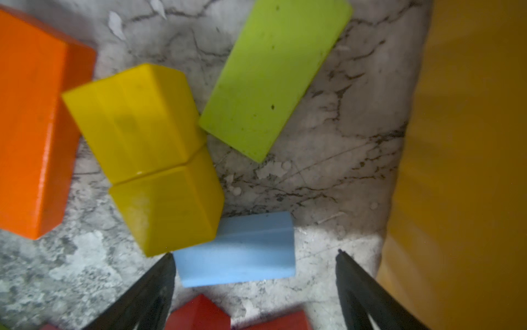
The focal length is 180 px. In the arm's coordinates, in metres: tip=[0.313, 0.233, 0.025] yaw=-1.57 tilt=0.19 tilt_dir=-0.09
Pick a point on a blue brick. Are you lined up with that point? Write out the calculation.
Blue brick: at (237, 251)
Where the gripper would land: (257, 265)
Gap right in the image ≈ -0.011 m
Gap up in the image ≈ 0.009 m
Image right, in the arm's axes = (cos(yaw), sin(yaw)) = (cos(-1.57), sin(-1.57)) = (0.001, -1.000)
Image up, in the arm's axes = (-sin(yaw), cos(yaw)) = (1.000, 0.001)
Move = gap right × image right + gap up × image up = -0.011 × (0.001, -1.000) + 0.009 × (1.000, 0.001) = (0.009, 0.011) m
Goal = tip + move = (0.313, 0.233) + (0.009, 0.011) = (0.322, 0.244) m
Length of the move = √(0.009² + 0.011²) = 0.014 m
Lined up (within 0.02 m)? 0.014 < 0.02, so yes
